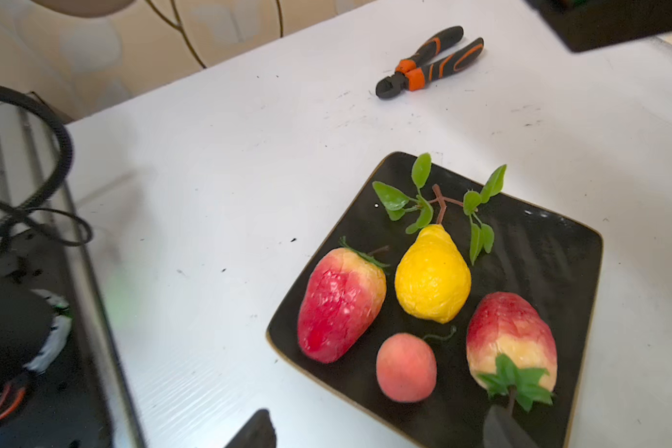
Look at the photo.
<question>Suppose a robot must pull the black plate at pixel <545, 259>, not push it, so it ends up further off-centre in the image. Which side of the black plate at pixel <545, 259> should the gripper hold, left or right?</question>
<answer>right</answer>
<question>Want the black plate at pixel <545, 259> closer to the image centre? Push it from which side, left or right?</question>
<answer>right</answer>
